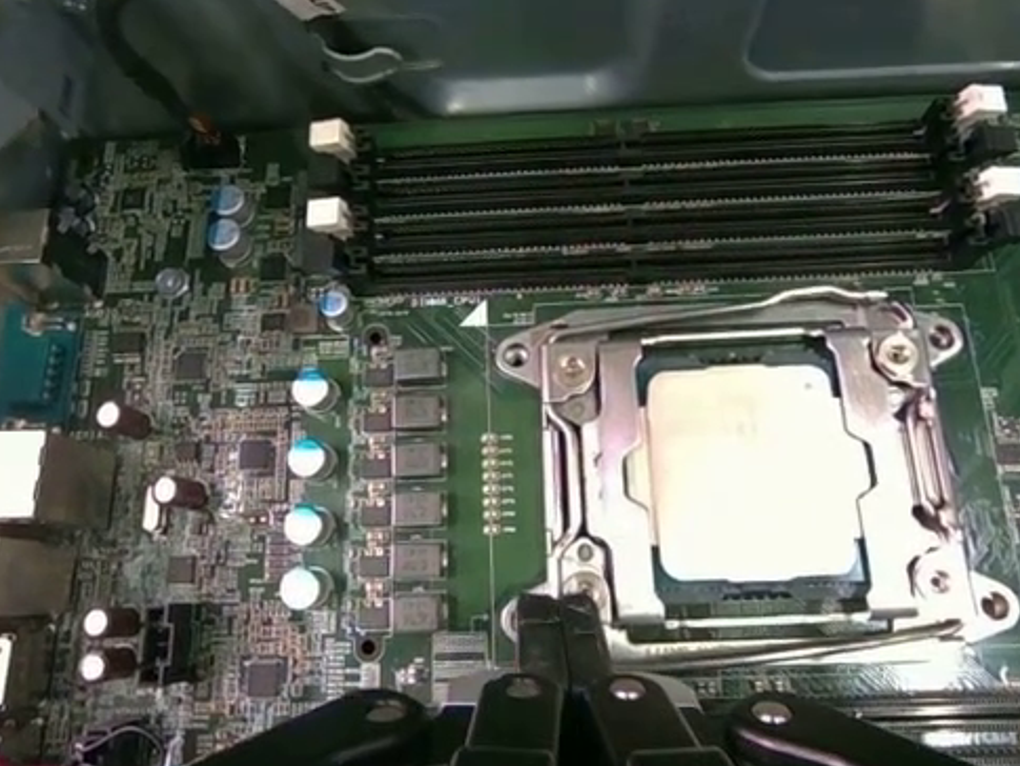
> I'm wondering whether the cpu is less wide than 8.9 cm.
A) Yes B) No
A
> i need the depth for the cover
A) 36.9 cm B) 17.3 cm
B
> Tell me the distance from the camera to the cpu.
A) 11.5 cm B) 7.8 cm C) 16.9 cm D) 24.8 cm
C
